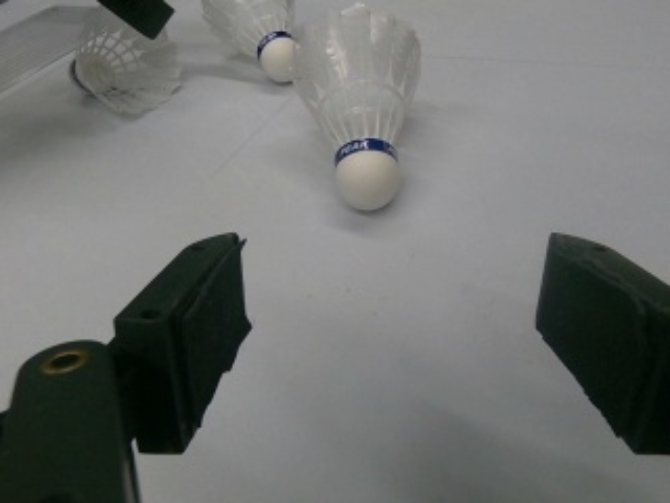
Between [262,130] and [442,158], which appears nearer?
[442,158]

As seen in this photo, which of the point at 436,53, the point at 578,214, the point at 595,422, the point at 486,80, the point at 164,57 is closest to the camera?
the point at 595,422

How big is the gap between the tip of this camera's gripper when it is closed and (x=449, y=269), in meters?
0.056

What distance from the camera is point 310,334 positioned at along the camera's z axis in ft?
0.504

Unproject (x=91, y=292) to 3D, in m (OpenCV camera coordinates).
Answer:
(-0.100, 0.017, 0.190)

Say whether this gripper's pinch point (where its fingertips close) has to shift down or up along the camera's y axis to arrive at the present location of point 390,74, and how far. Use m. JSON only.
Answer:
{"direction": "up", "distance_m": 0.080}

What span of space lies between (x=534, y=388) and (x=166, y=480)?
107 mm

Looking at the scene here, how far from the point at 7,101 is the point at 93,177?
0.167 metres

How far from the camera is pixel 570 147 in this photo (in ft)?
0.633

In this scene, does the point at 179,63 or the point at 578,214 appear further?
the point at 179,63

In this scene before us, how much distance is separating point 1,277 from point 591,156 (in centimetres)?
26.4

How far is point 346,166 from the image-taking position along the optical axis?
0.575 ft

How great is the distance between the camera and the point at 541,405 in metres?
0.123

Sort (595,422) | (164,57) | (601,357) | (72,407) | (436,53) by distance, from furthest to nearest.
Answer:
(164,57) > (436,53) > (595,422) > (601,357) > (72,407)

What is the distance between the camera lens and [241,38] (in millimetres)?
286

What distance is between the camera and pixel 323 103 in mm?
190

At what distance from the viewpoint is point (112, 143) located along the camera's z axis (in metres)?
0.273

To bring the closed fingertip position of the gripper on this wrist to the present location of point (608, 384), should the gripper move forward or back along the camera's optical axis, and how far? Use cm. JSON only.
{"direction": "back", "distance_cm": 3.6}

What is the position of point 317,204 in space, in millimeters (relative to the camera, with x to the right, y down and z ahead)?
(-7, -21, 199)

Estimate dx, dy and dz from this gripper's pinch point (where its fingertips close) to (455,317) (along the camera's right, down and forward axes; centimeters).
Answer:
(2.6, 1.5, 3.5)

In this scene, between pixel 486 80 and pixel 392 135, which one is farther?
pixel 486 80

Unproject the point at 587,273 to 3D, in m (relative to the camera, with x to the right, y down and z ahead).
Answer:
(0.045, 0.004, 0.080)

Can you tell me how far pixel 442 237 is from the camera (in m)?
0.172

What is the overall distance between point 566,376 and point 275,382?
87mm

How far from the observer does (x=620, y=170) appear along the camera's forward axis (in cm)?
17.8

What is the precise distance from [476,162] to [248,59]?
196 millimetres

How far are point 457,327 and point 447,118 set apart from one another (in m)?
0.122
